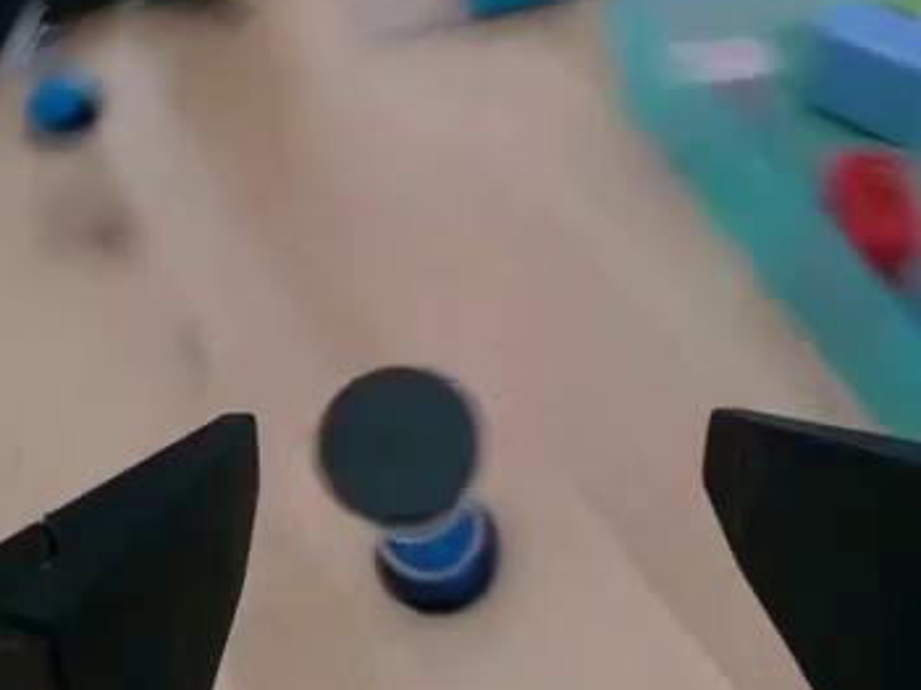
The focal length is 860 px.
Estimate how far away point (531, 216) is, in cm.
40.5
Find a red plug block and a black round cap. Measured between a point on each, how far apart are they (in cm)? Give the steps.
Red plug block: at (875, 205), depth ≈ 30.8 cm
Black round cap: at (397, 431), depth ≈ 23.9 cm
Offset in the image plane ≈ 18.6 cm
Depth offset = 30.8 − 23.9 = 6.9 cm
Distance = √(offset in the image plane² + depth offset²) = √(18.6² + 6.9²) = 19.8 cm
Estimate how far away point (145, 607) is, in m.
0.073
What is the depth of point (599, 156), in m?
0.420
